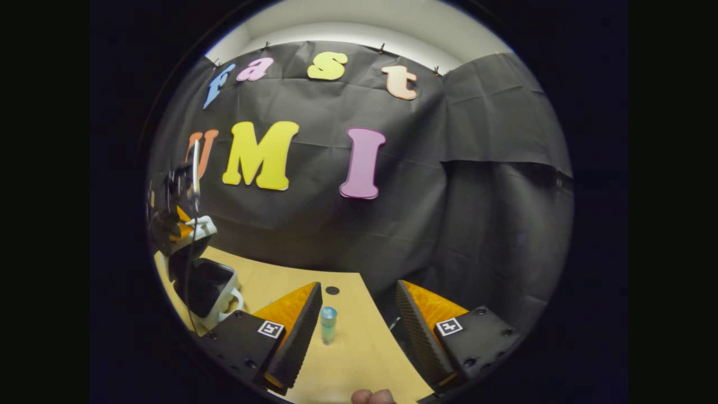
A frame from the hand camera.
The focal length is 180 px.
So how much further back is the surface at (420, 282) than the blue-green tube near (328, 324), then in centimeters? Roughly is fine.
55
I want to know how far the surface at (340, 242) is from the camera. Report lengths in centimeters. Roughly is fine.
71
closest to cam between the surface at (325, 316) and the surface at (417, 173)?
surface at (325, 316)
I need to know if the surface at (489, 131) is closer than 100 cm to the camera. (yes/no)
Yes
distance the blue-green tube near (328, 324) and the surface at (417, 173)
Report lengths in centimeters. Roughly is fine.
73
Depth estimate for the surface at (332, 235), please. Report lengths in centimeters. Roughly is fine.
70
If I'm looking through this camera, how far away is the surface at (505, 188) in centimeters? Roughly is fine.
56
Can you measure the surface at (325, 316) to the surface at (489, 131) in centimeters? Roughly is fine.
100
